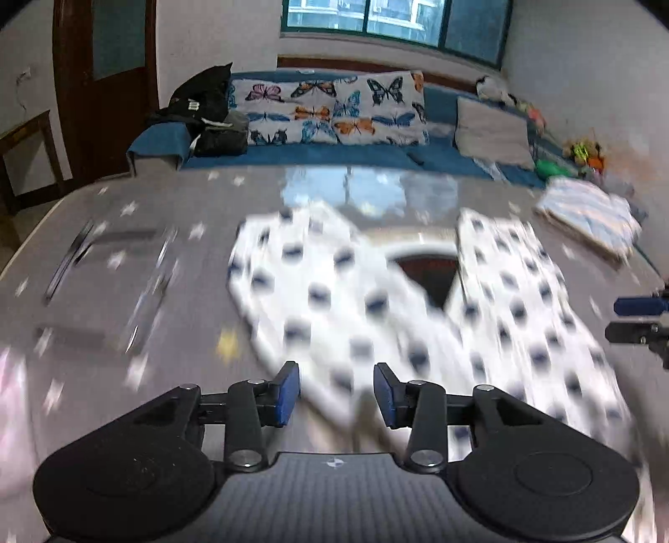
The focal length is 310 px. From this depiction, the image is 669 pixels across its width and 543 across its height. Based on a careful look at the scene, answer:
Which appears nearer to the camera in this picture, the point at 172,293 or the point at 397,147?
the point at 172,293

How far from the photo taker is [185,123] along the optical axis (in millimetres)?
1153

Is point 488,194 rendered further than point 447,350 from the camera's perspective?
Yes

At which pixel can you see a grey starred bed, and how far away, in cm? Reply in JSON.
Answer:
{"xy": [126, 259], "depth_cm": 28.3}

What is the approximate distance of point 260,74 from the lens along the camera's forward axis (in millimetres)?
1471

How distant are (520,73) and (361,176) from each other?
2949mm

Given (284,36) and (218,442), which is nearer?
(218,442)

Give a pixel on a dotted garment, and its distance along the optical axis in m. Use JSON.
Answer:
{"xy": [376, 301], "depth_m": 0.266}

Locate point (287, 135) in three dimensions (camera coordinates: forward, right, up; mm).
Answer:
(1476, -251, 827)

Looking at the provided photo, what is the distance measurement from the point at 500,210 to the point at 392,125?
1.502 metres

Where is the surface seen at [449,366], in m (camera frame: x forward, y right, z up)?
(0.215, 0.085, -0.056)

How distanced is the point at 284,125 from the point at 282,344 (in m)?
1.583

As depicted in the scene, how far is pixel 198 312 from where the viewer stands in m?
0.245

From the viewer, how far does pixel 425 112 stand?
5.684 ft

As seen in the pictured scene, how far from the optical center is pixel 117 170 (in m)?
1.939

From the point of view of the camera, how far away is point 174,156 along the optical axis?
3.520ft

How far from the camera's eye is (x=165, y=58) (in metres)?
1.350

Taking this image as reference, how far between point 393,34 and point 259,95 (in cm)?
158.2

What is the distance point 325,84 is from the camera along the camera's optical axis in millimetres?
1511
